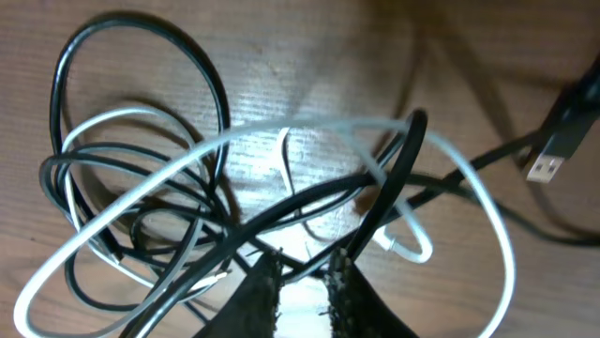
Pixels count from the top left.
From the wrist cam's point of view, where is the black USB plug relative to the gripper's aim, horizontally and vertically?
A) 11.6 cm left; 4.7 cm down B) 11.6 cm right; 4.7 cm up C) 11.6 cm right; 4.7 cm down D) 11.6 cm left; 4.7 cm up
B
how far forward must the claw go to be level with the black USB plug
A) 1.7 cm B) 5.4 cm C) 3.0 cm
B
